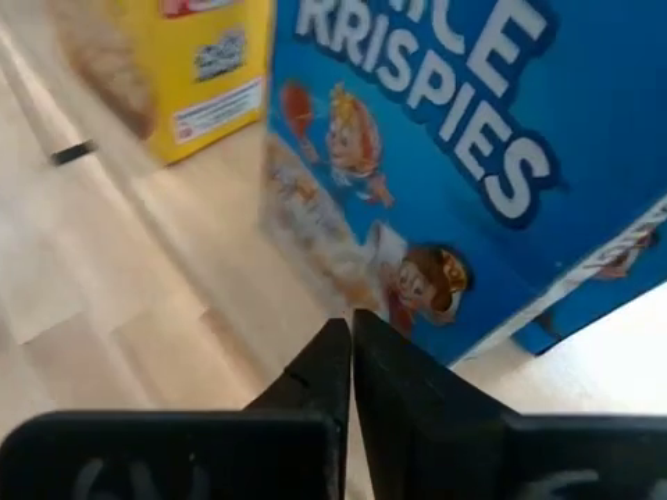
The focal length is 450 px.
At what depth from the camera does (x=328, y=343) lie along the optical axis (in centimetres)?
8.4

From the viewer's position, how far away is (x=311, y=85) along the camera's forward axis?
0.090 m

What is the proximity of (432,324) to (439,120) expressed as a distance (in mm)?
45

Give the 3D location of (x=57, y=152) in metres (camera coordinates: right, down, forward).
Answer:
(-0.208, -0.074, 0.326)

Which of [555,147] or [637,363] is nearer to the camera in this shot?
[555,147]

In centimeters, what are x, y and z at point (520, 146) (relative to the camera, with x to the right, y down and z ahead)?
(2.5, -1.4, 6.2)

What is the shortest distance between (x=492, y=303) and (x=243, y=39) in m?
0.104

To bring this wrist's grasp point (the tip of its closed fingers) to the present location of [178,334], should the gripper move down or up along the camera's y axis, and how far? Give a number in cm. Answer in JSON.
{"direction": "down", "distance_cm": 3.3}

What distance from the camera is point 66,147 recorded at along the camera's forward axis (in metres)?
0.330

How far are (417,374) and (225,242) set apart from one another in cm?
8.6

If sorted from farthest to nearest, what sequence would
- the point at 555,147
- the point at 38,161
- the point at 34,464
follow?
the point at 38,161 → the point at 555,147 → the point at 34,464

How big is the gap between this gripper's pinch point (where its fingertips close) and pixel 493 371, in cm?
5.1

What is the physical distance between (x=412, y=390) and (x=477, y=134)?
0.039 m

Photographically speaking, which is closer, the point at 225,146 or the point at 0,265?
the point at 225,146

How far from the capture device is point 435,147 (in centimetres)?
7.3

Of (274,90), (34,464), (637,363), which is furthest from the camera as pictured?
(637,363)

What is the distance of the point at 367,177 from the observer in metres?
0.090

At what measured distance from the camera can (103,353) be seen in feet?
0.841

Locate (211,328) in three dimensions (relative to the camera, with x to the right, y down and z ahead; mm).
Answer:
(-76, 49, 277)

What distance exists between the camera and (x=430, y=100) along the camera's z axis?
70mm

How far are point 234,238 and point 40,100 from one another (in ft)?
1.032

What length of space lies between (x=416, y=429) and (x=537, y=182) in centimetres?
3.7

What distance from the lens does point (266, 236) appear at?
144 millimetres

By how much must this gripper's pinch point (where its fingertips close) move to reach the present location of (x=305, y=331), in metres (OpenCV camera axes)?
(-0.013, 0.005, 0.020)

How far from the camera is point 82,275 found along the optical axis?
27.9 centimetres

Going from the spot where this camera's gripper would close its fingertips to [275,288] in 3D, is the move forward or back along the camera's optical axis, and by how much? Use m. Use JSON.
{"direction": "forward", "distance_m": 0.026}

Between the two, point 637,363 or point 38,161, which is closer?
point 637,363
